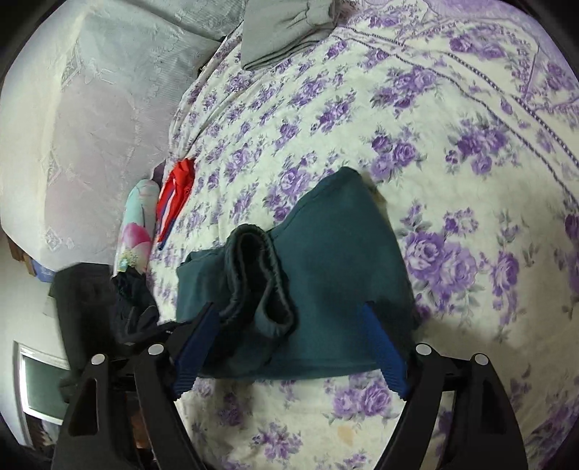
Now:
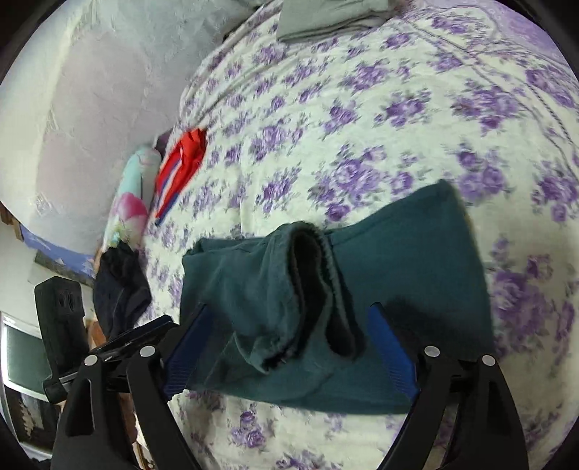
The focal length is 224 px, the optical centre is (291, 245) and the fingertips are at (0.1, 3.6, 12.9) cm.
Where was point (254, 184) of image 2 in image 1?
[228, 201]
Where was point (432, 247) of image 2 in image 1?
[341, 225]
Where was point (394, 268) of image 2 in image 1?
[314, 248]
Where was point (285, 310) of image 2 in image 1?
[231, 294]
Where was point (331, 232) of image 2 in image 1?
[272, 229]
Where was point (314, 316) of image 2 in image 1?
[258, 297]
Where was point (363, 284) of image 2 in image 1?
[296, 266]
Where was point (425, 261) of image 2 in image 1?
[337, 238]
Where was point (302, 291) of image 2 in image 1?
[245, 278]
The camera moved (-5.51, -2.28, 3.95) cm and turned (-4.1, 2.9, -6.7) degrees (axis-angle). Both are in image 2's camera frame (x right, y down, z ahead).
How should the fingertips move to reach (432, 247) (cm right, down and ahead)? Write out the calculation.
In image 1: (341, 225)
Lens distortion: too large to triangulate
Depth by eye: about 11.7 cm
Right of the camera: about 8.6 cm
Down from the camera: about 0.1 cm
Offset = (right, down, depth) - fingertips = (8.6, 0.1, 11.7) - (0.1, 3.6, 12.9) = (8.5, -3.5, -1.2) cm
Between the fingers? no
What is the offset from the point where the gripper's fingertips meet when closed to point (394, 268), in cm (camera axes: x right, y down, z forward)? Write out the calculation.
In image 1: (314, 248)
Lens distortion: too large to triangulate
Depth by eye: about 12.9 cm
Right of the camera: about 6.5 cm
Down from the camera: about 1.4 cm
Offset = (right, down, depth) - fingertips = (6.5, 1.4, 12.9) - (0.1, 3.6, 12.9) = (6.4, -2.2, 0.0) cm
Between the fingers? no
